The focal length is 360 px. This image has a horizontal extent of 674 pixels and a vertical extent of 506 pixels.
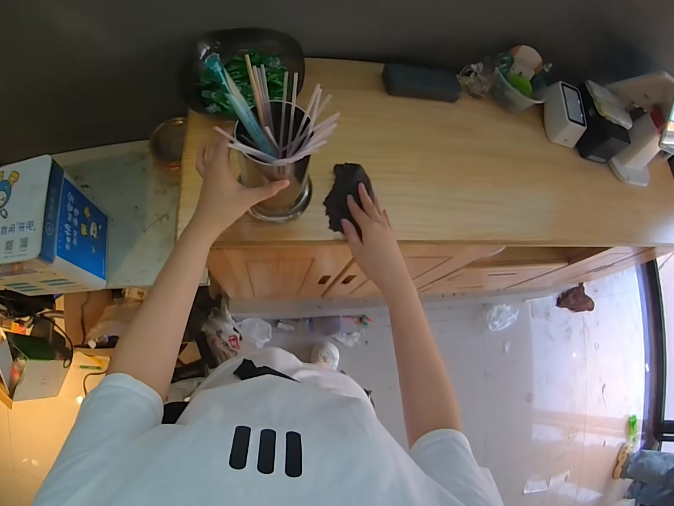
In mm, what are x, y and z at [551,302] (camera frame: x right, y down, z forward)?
(1316, 288, 1894)

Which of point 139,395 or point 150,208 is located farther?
point 150,208

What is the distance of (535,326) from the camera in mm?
1822

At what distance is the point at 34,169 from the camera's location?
1.568 ft

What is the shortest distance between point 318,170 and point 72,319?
1.16 metres

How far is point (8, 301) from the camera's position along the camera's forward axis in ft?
3.59

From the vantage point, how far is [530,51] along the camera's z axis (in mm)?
636

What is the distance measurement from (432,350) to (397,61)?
1.743 ft

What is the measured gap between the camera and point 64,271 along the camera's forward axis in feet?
1.82

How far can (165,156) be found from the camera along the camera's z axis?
2.554 feet

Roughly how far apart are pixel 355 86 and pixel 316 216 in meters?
0.30

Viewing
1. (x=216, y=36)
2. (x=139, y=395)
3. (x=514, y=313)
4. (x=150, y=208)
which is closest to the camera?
(x=139, y=395)

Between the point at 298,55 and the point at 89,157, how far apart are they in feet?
2.17

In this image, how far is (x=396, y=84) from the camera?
0.66 metres

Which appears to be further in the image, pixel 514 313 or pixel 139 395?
pixel 514 313

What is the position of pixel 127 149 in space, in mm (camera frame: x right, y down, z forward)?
(-560, -289, 831)

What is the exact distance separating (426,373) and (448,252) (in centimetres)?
32.5

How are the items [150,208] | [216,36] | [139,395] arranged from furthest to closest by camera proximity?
[150,208] > [216,36] > [139,395]

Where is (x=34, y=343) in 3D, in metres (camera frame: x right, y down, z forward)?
(-1.347, 0.422, 1.168)

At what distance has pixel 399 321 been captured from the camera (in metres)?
0.46

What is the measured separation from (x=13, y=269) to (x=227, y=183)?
1.36 m

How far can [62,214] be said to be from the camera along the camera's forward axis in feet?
1.75
